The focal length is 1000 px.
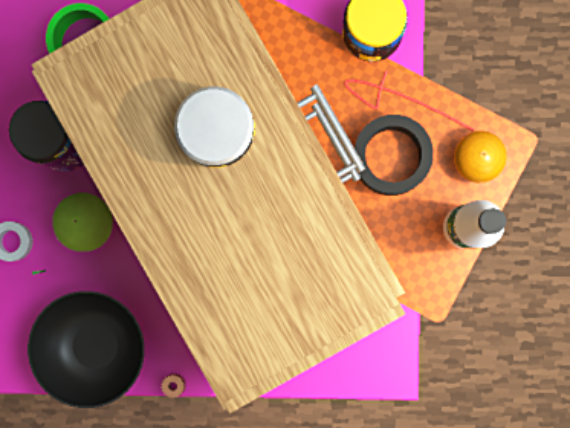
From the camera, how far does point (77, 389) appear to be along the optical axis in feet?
4.52

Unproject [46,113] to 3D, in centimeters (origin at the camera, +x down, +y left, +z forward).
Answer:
(-12.5, 29.9, 126.8)

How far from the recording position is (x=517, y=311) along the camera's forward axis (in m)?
2.13

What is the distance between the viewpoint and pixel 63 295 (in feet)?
4.42

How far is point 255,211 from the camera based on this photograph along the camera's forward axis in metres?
1.11

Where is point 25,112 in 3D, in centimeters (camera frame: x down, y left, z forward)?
(-12.7, 32.6, 126.9)

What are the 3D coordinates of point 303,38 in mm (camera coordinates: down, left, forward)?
(-243, -25, 1409)

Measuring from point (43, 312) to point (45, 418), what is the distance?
89.2 cm

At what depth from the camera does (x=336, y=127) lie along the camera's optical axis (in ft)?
3.88

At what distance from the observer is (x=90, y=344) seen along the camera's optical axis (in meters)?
1.40

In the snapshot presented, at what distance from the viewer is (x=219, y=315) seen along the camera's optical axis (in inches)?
43.53

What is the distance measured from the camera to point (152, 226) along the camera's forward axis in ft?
3.65

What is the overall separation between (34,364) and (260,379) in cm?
40.3

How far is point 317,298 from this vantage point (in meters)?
1.10
